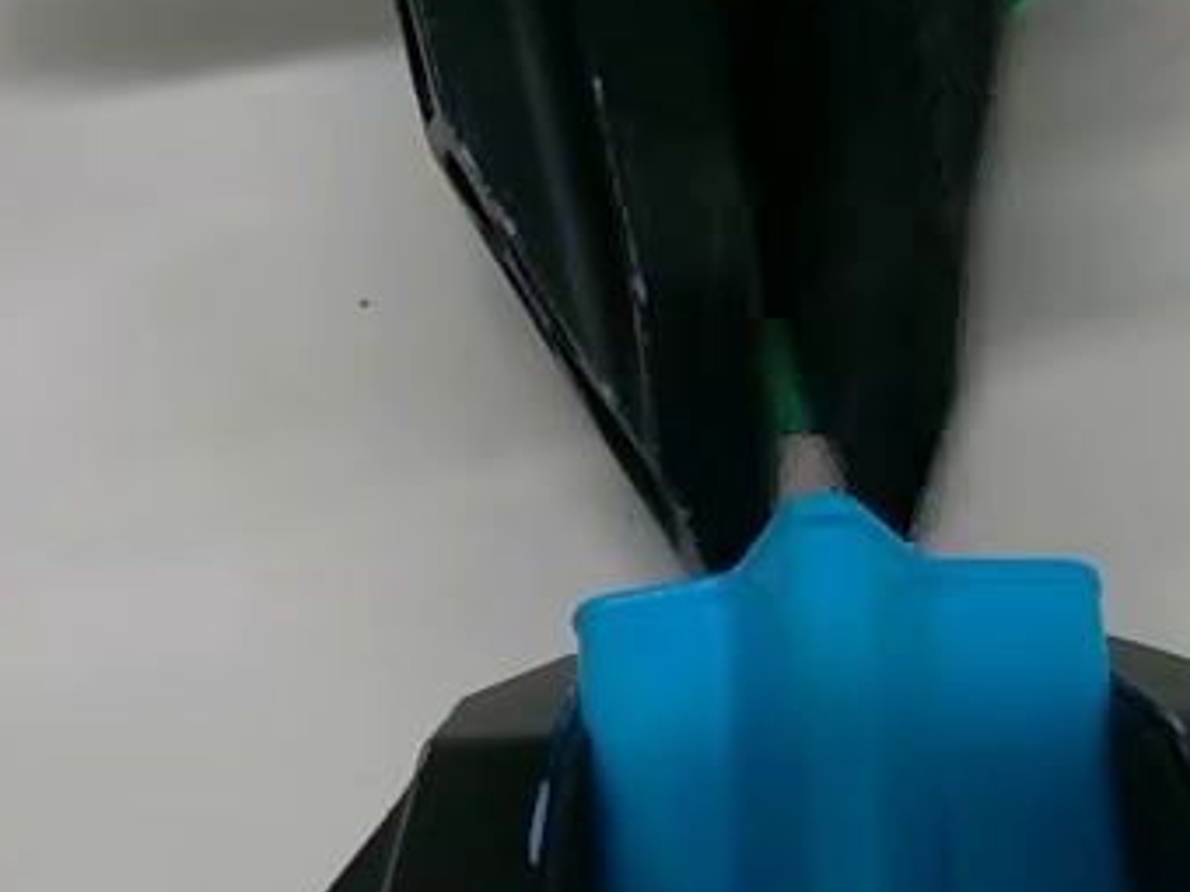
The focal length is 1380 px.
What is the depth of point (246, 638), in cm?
10.6
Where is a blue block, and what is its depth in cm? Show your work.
Pixel: (855, 813)
Endpoints: (599, 801), (1108, 757)
Apparent size = sqrt((1108 - 599)^2 + (801 - 757)^2) = 511 px
True size ≈ 2.9 cm
Distance from the camera = focal length * true size / apparent size = 1380 * 2.9 / 511 = 7.8 cm
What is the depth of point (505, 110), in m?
0.083
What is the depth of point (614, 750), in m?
0.081
